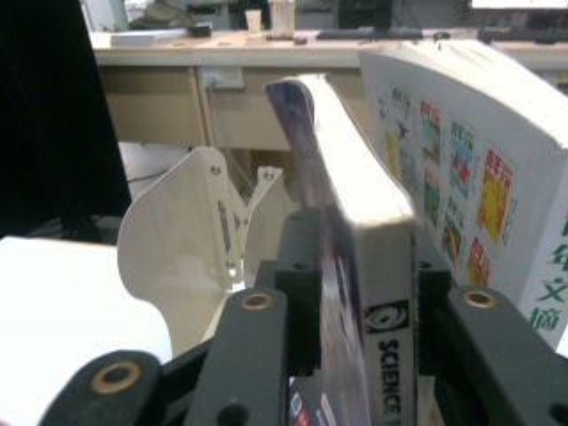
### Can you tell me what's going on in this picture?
A dark gripper is holding an upright book with a dark cover, with a cream-coloured metal stand and a larger white book nearby in an office-like room.

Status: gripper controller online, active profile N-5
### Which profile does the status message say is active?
N-5

### For this image, determine the depth of the point at (458, 93). No need to be exact.
Approx. 15 cm.

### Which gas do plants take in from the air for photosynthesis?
Carbon dioxide

### Need to know how much deeper the point at (403, 50) is than the thick white book at (492, 167). No need to be exact.
Approx. 9 cm.

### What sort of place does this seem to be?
It looks like an office or lab with desks.

### What is the depth value of the point at (217, 57)? No need to be exact.
Approx. 151 cm.

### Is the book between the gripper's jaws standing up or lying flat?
It is standing upright.

